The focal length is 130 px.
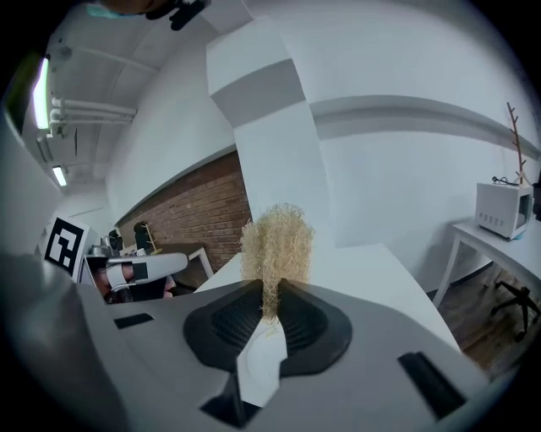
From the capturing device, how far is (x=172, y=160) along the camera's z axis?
843 mm

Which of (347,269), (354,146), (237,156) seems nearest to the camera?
(347,269)

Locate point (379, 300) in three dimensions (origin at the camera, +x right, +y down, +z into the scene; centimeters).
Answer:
(27.9, 22.0, 23.4)

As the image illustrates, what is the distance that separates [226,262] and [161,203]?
42.25 inches

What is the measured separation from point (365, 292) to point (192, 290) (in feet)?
6.439

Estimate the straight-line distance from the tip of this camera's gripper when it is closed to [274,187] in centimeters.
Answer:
52.5

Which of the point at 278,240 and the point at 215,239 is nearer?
the point at 278,240

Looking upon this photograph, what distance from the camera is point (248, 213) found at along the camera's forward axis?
892mm

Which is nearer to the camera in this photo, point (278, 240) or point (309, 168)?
point (278, 240)

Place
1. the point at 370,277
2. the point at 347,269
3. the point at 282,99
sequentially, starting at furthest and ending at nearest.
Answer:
the point at 282,99 > the point at 347,269 > the point at 370,277

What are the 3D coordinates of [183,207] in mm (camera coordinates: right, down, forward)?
(-881, -89, 1116)

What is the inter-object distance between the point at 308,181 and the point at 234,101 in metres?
0.511

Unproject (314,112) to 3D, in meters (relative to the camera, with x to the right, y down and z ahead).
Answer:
(0.224, -0.544, 0.544)

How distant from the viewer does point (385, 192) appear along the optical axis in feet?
1.884

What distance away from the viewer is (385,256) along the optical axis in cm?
38.7

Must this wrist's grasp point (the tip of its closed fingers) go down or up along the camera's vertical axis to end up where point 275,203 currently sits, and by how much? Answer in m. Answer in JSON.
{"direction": "up", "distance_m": 0.113}

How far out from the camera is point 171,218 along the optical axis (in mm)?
1232

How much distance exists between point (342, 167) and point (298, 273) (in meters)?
0.714

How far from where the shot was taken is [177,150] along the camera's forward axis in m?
0.803

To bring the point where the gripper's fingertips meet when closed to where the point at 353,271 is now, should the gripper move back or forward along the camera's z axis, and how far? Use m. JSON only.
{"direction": "forward", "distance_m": 0.274}

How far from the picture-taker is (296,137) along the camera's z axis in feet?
1.667

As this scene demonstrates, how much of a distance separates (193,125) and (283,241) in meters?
1.064

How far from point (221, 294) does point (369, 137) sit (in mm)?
877

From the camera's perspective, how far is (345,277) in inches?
14.43

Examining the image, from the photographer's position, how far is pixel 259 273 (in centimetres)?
10.1

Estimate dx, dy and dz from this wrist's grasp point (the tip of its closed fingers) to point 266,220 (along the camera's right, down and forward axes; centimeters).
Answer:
(0.2, -4.9, 0.1)

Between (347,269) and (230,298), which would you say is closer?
(230,298)
